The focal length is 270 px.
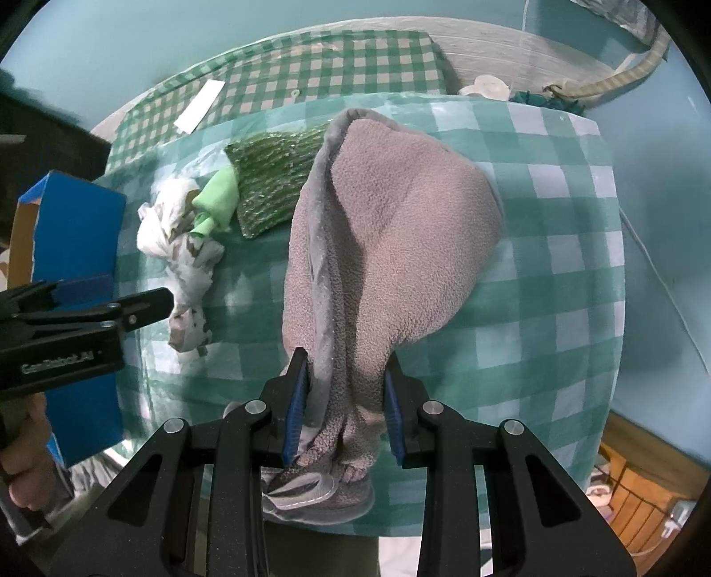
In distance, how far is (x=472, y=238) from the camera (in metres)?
0.122

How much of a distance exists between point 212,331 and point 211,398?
2.39 inches

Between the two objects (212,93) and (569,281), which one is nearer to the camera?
(569,281)

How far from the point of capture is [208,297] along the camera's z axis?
0.206m

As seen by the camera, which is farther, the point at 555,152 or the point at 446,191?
the point at 555,152

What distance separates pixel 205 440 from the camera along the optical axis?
0.208 ft

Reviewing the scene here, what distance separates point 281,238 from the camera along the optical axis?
0.196m

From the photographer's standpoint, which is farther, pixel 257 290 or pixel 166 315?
pixel 257 290

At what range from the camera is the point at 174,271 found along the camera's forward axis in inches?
6.72

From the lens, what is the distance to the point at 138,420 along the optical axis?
221mm

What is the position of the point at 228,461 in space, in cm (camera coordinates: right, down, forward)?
(-2.8, 4.2, 5.2)

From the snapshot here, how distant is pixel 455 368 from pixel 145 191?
334 mm

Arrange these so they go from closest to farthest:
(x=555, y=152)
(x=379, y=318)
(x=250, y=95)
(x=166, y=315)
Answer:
(x=379, y=318) < (x=166, y=315) < (x=555, y=152) < (x=250, y=95)

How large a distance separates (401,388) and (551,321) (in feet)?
0.502

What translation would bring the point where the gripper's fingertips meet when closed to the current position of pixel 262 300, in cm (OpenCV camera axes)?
(-6.1, -2.7, 6.8)

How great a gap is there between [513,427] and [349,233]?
0.341ft

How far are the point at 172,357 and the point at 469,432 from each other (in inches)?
9.62

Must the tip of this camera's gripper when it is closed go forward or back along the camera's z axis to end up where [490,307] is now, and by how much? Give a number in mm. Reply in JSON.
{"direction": "forward", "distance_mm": 41}

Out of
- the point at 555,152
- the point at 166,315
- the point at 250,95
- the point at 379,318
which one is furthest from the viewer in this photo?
the point at 250,95

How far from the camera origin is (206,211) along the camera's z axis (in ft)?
0.574

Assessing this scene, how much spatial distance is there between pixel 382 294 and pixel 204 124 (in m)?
0.786

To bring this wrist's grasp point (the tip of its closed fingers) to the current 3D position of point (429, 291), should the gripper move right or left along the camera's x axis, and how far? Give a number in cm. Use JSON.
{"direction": "right", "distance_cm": 3.6}

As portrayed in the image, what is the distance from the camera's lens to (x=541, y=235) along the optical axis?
0.536 feet

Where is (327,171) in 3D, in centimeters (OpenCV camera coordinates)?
(-0.8, -5.7, 12.6)

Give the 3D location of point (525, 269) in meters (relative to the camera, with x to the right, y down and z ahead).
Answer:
(0.130, -0.013, 0.166)

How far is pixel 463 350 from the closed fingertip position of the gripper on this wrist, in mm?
92

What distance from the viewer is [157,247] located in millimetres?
181
